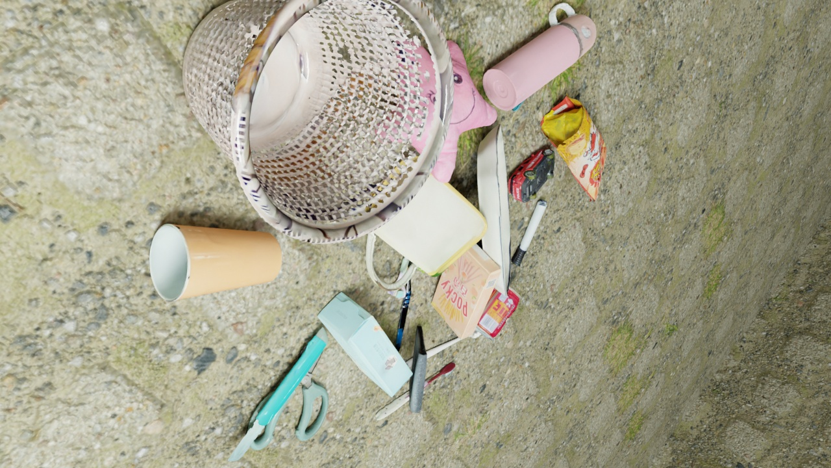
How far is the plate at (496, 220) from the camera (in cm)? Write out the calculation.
Edges: (495, 126), (503, 295)
Real size parallel to the image plane ≈ 26.0 cm
Size in the image = √((503 − 495)² + (295 − 126)²) = 169 px
Focal length ≈ 600 px
Depth = focal length × real size ÷ size in the image = 600 × 26.0 ÷ 169 = 92.3 cm
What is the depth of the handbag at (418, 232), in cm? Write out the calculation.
Edges: (374, 283), (464, 197)
Real size parallel to the image plane ≈ 17.4 cm
Size in the image = √((464 − 374)² + (283 − 197)²) = 124 px
Depth = focal length × real size ÷ size in the image = 600 × 17.4 ÷ 124 = 84.2 cm
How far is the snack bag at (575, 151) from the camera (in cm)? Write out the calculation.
Edges: (542, 118), (597, 197)
Real size parallel to the image plane ≈ 17.0 cm
Size in the image = √((597 − 542)² + (197 − 118)²) = 96 px
Depth = focal length × real size ÷ size in the image = 600 × 17.0 ÷ 96 = 106.2 cm
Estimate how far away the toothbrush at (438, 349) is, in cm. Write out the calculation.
Edges: (406, 363), (480, 332)
Real size parallel to the image plane ≈ 14.1 cm
Size in the image = √((480 − 406)² + (363 − 332)²) = 80 px
Depth = focal length × real size ÷ size in the image = 600 × 14.1 ÷ 80 = 105.8 cm
